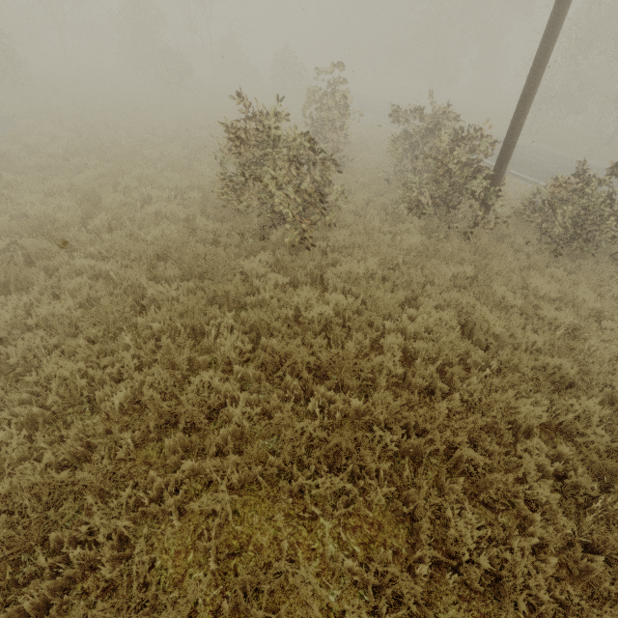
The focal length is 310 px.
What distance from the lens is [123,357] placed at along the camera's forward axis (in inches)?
178

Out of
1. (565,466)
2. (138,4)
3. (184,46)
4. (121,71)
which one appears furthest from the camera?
(184,46)

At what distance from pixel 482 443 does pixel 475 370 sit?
1290mm

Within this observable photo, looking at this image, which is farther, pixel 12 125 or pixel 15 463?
pixel 12 125

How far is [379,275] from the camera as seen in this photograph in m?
6.52

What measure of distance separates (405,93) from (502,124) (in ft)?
49.5

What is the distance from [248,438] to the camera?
3.91 m

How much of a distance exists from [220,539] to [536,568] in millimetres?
3122

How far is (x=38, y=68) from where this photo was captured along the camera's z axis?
873 inches

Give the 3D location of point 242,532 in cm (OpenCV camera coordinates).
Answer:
(-68, 229, 317)

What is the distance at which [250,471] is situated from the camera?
3.40 metres

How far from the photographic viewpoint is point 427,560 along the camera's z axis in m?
2.95

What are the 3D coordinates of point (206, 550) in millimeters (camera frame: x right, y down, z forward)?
(-1009, 2374, 3033)

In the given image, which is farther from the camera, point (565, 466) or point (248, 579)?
point (565, 466)

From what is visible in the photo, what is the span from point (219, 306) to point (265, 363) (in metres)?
1.69

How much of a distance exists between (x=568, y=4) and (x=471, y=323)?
5.66 metres

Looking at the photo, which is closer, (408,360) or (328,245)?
(408,360)

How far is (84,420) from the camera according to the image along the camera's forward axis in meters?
3.88

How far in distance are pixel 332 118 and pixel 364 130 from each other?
8.14 meters

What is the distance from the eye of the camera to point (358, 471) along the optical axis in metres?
3.56

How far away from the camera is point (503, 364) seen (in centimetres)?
486

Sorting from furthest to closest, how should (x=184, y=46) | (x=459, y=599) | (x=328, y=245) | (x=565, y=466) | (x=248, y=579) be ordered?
(x=184, y=46) > (x=328, y=245) > (x=565, y=466) > (x=459, y=599) > (x=248, y=579)
